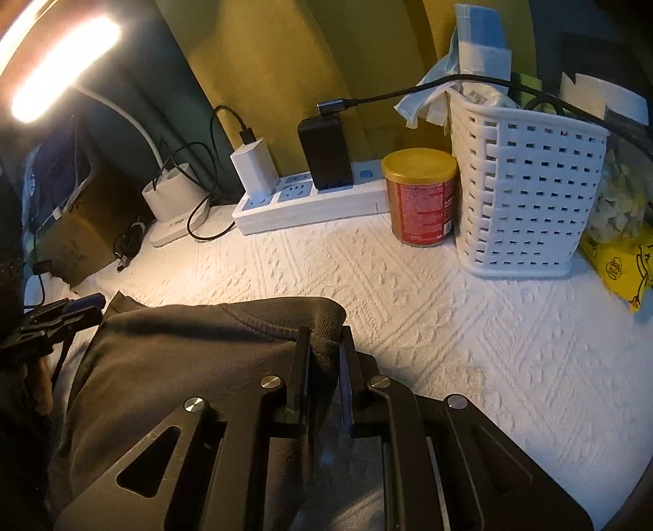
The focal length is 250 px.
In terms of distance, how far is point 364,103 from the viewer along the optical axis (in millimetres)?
182

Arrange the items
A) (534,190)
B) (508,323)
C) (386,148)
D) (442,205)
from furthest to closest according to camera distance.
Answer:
(386,148) → (442,205) → (508,323) → (534,190)

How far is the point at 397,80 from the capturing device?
18.4cm

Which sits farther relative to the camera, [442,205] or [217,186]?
[217,186]

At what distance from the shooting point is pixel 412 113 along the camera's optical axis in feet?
0.532

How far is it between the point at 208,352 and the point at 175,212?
25.9 centimetres

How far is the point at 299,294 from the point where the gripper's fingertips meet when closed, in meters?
0.065

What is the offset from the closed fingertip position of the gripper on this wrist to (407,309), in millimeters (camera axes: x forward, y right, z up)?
(27, 54, 10)

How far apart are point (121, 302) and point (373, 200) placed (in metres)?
0.295

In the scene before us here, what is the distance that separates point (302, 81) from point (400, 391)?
0.243 meters

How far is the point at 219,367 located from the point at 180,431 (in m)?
0.090

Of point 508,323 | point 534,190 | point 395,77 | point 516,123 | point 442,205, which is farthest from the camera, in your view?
point 395,77

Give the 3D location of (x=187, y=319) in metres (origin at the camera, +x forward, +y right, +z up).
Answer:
(0.164, -0.100, -0.038)

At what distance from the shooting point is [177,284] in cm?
23.8

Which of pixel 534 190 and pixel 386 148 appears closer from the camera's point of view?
pixel 534 190

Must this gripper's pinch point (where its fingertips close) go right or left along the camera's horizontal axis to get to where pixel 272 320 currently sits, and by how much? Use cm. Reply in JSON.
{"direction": "left", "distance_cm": 3.1}

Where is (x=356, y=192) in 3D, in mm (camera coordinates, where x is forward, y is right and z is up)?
(219, 30, 68)

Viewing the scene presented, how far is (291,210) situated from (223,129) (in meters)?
0.136

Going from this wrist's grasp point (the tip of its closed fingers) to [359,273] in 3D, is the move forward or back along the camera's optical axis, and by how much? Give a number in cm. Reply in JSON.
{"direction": "forward", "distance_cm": 5.9}

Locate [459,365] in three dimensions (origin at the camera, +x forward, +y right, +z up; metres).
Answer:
(0.121, 0.077, -0.056)

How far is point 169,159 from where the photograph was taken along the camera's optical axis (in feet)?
0.956

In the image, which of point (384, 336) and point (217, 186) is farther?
point (217, 186)

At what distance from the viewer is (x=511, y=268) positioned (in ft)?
0.465

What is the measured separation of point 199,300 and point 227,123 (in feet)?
0.631

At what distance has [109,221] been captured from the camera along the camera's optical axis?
1.061 ft

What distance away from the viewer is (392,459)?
1.88 inches

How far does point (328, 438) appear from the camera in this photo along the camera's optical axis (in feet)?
0.365
